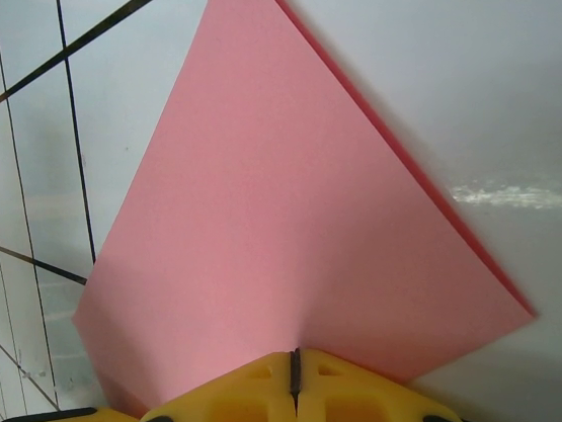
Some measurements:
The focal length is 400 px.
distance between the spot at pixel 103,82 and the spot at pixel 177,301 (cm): 8.3
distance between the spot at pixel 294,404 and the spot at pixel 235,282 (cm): 4.7
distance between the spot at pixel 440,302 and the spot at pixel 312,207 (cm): 3.2
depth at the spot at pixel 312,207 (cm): 8.6
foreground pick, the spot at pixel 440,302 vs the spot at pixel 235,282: spot at pixel 440,302
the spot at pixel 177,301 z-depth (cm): 13.1
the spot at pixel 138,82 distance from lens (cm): 13.0
